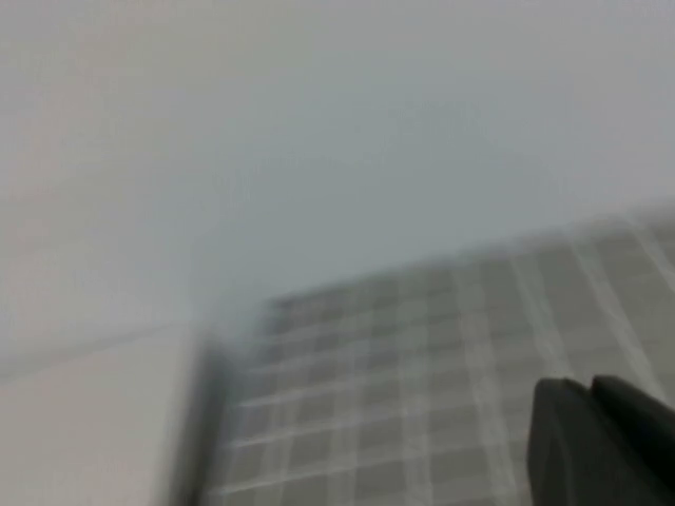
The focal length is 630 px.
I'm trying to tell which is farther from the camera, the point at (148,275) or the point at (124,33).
the point at (148,275)

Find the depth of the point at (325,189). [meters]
~0.466 m

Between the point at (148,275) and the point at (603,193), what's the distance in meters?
~0.354 m

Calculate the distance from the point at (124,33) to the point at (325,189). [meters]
~0.168 m

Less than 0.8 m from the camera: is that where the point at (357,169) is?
yes

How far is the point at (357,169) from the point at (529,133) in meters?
~0.119 m

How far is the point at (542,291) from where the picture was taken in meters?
~0.439 m

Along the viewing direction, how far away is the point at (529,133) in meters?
~0.423 m

